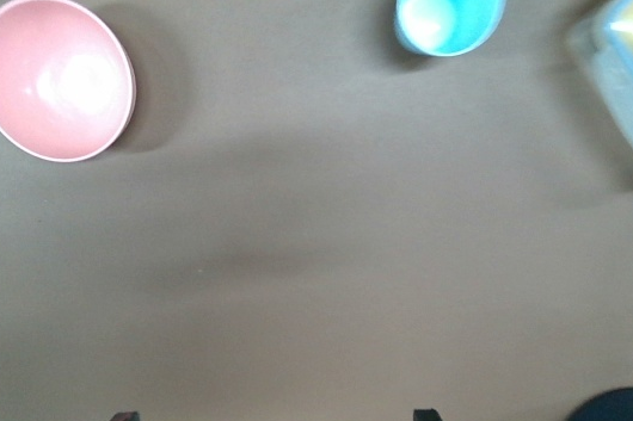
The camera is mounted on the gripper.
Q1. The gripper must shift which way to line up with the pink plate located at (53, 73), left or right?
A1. left

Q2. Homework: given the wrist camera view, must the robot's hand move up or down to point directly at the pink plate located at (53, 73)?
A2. up

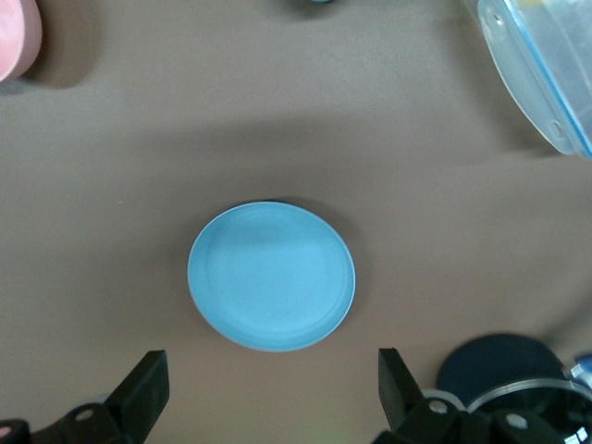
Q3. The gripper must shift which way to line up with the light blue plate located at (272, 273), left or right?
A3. left

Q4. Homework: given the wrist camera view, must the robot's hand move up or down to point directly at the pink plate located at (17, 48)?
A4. up

